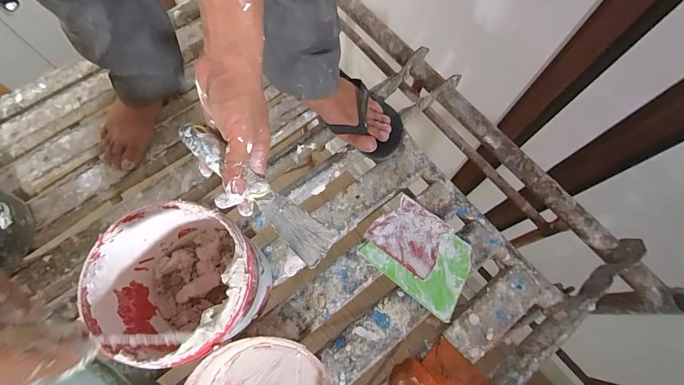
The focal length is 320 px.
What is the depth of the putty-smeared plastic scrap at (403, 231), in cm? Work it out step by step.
Edge pixels: (374, 220), (435, 265)
Actual size ≈ 13.1 cm
Apparent size = √((435 - 374)² + (265 - 220)²) = 76 px
Depth = focal length · actual size / apparent size = 320 · 13.1 / 76 = 55.2 cm
